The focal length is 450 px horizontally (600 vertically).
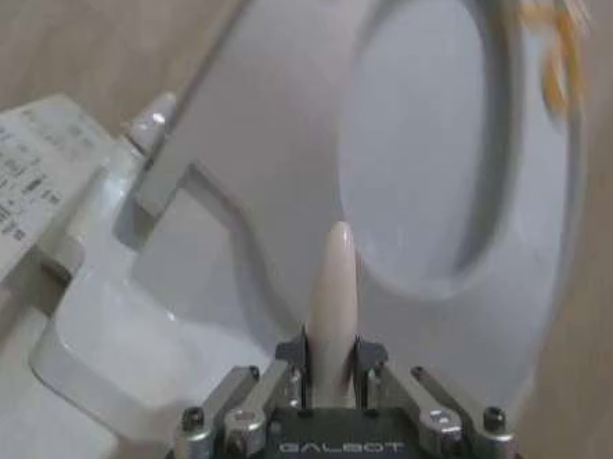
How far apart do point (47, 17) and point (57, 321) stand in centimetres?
35.6

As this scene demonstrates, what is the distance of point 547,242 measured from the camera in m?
0.459

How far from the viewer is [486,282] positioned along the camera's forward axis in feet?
1.401

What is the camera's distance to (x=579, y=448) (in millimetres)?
657

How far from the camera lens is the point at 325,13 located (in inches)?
14.07

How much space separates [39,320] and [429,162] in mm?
382

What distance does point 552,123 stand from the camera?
491mm

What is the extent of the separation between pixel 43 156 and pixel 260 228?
6.45 inches

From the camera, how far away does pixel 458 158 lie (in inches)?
19.80

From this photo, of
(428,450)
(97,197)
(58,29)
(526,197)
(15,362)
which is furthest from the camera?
(58,29)

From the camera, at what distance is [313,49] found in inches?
13.95

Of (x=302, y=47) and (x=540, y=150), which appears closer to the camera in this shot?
(x=302, y=47)

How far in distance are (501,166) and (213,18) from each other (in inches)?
15.91

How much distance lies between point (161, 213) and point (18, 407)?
0.460 feet

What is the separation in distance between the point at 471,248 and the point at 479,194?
53 millimetres

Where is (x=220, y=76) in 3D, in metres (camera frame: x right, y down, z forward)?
(-0.066, -0.087, 0.339)

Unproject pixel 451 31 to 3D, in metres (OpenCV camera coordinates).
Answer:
(0.162, -0.168, 0.500)

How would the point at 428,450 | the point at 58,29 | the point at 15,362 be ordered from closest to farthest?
the point at 428,450 < the point at 15,362 < the point at 58,29

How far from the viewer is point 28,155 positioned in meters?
0.300

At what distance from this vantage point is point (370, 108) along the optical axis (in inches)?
18.00

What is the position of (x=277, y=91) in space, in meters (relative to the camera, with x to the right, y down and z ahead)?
(-0.024, -0.081, 0.351)

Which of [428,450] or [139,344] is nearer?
[428,450]

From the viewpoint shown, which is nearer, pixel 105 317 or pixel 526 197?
pixel 105 317
